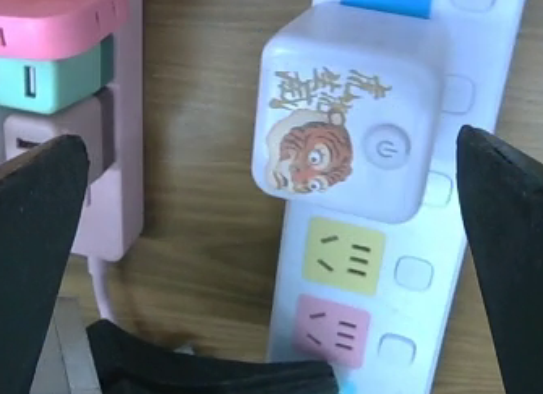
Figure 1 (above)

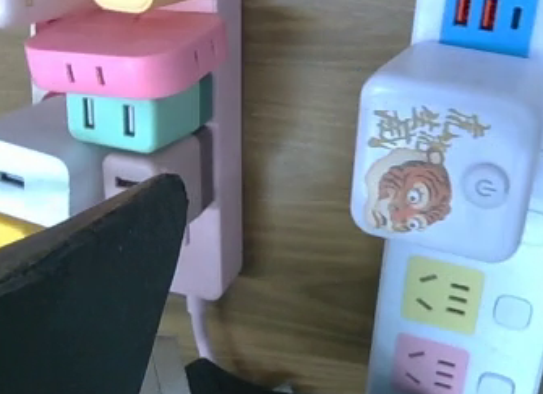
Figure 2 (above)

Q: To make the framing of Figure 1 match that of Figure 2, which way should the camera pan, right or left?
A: Left
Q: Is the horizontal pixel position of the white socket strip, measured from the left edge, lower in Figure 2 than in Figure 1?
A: No
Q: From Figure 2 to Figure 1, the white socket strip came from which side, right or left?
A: Right
